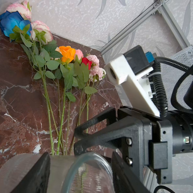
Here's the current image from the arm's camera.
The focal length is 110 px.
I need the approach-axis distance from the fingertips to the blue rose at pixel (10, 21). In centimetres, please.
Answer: 25.5
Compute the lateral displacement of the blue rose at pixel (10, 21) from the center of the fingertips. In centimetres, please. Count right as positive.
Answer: -16.8
